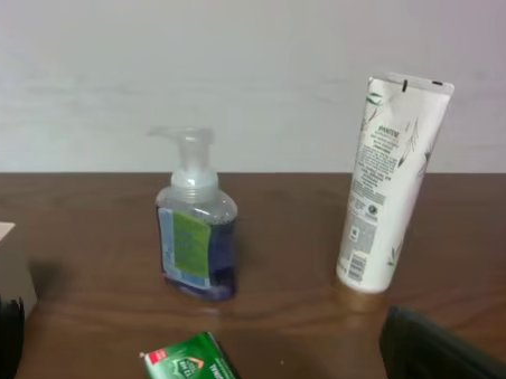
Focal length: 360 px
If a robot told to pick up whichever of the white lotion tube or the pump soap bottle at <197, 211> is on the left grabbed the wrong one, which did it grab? the white lotion tube
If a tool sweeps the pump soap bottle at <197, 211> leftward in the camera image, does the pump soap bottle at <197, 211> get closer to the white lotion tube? no
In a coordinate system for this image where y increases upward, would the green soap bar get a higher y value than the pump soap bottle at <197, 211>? no
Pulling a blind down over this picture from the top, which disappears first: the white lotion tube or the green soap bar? the white lotion tube
